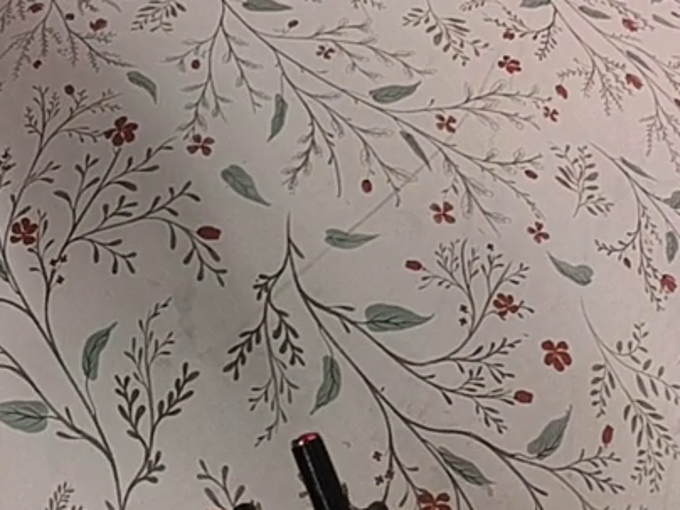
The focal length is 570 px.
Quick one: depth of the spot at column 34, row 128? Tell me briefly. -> About 28.7 centimetres.
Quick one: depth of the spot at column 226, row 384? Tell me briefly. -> About 24.0 centimetres.
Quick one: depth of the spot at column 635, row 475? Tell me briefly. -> About 24.2 centimetres.
